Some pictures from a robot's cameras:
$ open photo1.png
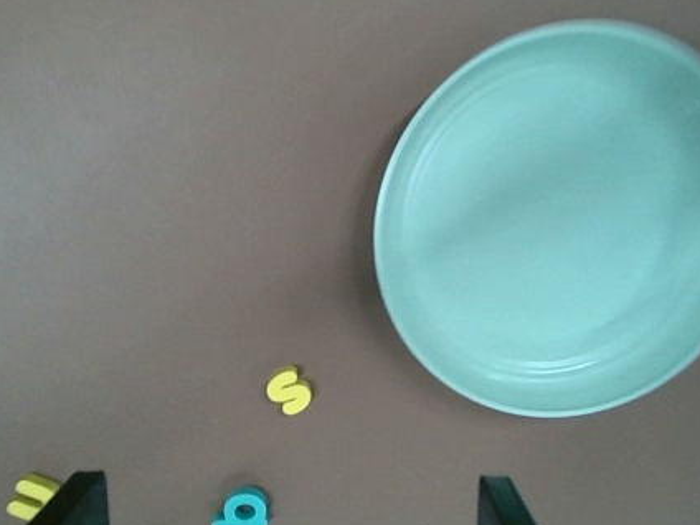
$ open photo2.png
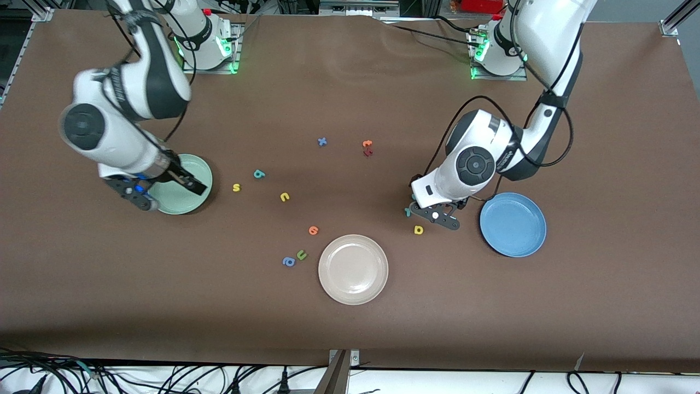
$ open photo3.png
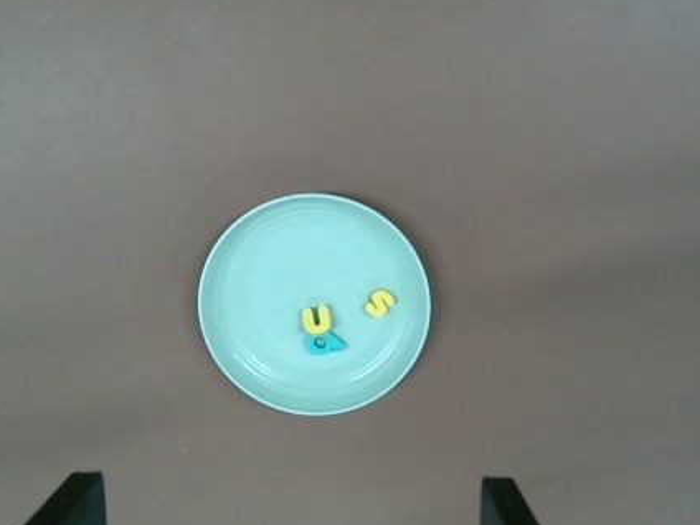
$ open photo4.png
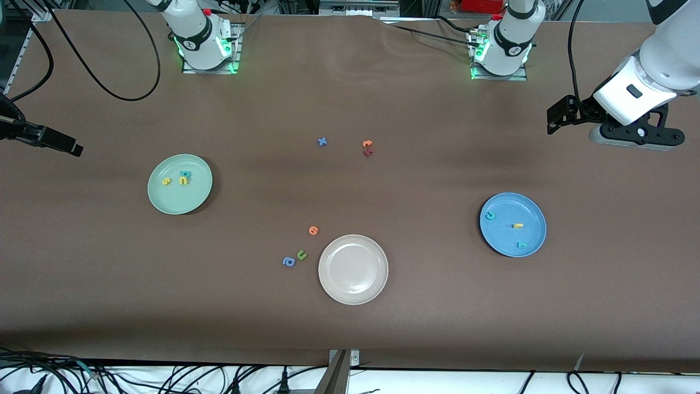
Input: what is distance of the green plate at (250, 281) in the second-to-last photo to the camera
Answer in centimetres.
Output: 55.9 centimetres.
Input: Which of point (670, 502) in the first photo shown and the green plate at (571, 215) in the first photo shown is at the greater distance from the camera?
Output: Point (670, 502) in the first photo shown.
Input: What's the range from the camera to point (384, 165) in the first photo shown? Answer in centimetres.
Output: 32.5 centimetres.
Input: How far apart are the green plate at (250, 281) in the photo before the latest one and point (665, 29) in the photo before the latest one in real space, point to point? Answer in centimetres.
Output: 39.9 centimetres.
